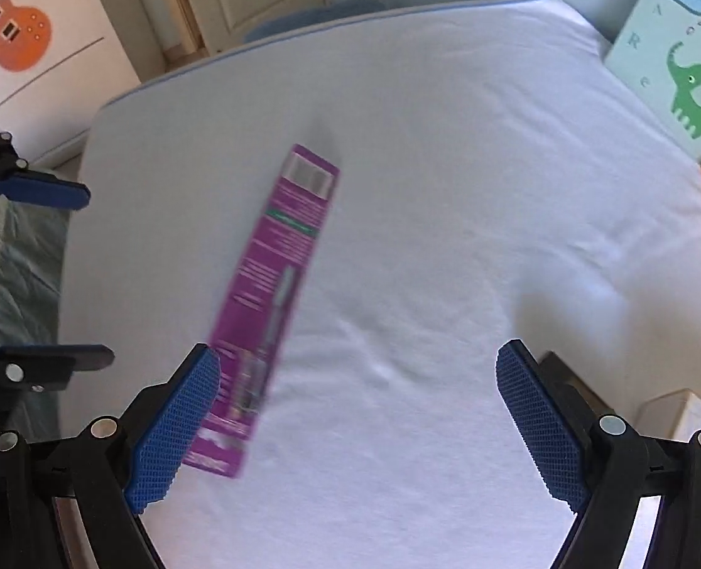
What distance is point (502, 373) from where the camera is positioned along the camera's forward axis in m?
0.110

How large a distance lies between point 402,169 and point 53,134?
1.937 metres

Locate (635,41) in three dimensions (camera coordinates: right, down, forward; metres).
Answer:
(0.325, -0.264, 0.278)

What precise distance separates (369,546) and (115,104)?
0.518m

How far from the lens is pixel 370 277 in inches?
9.76

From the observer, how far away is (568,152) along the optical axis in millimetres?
277

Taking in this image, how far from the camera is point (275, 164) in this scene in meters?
0.299

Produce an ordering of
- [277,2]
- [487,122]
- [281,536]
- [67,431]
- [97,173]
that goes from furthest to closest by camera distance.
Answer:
[277,2] > [97,173] > [487,122] > [67,431] > [281,536]

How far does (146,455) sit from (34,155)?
2161mm

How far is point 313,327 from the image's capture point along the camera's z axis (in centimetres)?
23.7

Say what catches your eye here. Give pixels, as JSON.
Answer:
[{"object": "orange guitar sticker", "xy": [0, 19]}]

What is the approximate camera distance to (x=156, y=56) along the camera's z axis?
1.585 m

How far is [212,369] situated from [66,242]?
297mm

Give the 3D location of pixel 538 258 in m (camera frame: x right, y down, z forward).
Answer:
(0.128, -0.016, 0.240)

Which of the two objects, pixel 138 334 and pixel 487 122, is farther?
pixel 487 122

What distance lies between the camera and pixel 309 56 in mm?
366

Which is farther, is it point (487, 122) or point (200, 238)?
point (487, 122)

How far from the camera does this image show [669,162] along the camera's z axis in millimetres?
263
